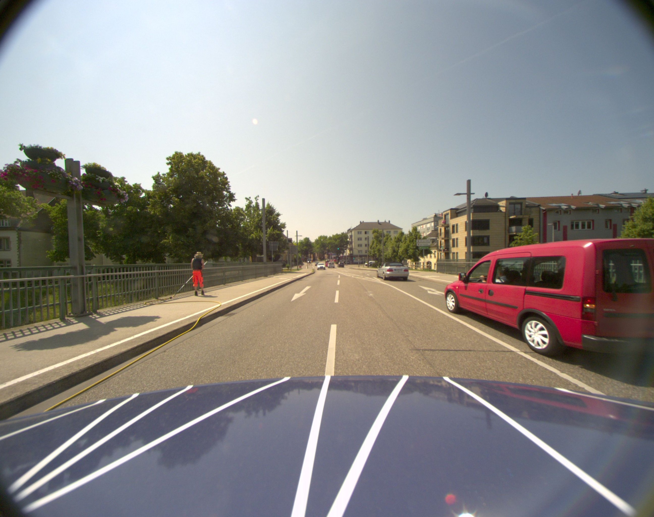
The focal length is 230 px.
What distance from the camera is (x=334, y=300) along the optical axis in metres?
9.30

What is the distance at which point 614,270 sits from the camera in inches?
104

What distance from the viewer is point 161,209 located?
26122mm

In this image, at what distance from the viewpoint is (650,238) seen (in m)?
22.5

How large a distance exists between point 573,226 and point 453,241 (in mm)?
17289

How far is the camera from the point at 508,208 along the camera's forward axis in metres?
37.7

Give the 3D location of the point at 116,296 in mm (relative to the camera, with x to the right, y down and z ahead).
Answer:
(-6381, 1066, 6927)

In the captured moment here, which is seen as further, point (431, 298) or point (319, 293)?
point (319, 293)

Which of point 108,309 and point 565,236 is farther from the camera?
point 565,236

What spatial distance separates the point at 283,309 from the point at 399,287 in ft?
25.8

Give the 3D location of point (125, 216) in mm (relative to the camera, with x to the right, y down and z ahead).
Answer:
(-23291, -5100, 26394)

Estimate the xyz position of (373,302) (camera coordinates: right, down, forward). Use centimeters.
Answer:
(169, 156, 865)

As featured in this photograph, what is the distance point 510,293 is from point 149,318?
8745 millimetres

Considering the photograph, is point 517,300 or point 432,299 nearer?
point 517,300

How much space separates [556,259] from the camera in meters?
3.41

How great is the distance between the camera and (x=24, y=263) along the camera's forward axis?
3723cm

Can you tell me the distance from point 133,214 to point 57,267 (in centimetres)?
2886

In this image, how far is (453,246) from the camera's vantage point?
44845 millimetres

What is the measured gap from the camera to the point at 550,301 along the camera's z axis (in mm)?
3870

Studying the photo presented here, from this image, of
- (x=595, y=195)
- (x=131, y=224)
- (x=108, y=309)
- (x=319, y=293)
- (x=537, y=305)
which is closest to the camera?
(x=537, y=305)

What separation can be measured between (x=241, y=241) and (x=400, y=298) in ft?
80.0

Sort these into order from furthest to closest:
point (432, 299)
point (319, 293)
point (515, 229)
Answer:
point (515, 229) → point (319, 293) → point (432, 299)

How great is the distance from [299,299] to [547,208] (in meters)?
46.1
